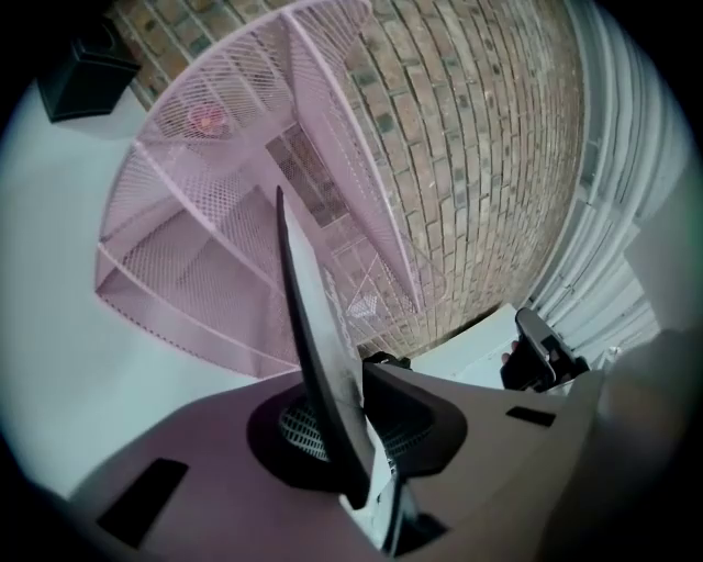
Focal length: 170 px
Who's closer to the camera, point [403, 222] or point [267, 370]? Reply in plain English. Point [267, 370] is closer to the camera.
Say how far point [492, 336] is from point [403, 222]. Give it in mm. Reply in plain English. It comes to 1281 millimeters.
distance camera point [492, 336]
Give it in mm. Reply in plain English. Depth: 1035 millimeters.
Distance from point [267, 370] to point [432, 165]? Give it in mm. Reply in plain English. Roughly 562 millimeters in a straight line.
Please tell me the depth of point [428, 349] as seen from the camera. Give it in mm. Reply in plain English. 1403 millimeters from the camera.
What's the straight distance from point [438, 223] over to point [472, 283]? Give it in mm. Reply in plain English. The distance is about 554 millimeters.
